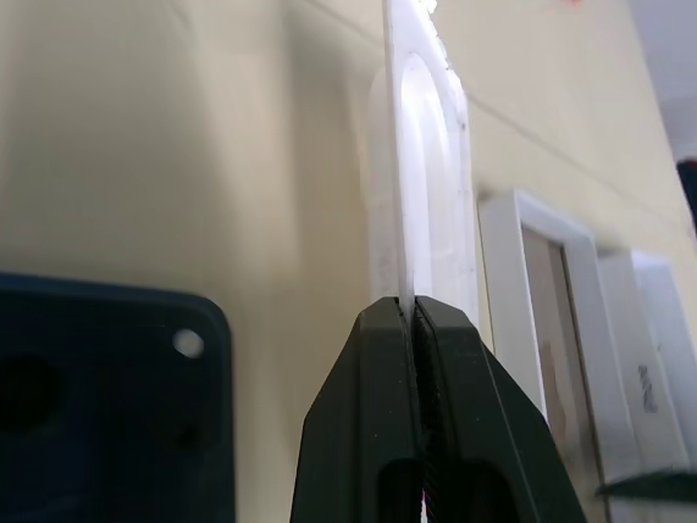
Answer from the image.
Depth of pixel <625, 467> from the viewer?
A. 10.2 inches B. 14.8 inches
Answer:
A
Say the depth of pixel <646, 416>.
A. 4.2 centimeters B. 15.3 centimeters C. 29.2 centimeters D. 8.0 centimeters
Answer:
C
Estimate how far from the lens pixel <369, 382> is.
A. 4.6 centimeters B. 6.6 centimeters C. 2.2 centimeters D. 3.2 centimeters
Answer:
B
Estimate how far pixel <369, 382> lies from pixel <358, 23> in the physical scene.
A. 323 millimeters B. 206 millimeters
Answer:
B
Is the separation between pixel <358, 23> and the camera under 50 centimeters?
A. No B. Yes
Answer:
B
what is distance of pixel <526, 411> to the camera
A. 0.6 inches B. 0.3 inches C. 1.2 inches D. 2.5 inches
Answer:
D
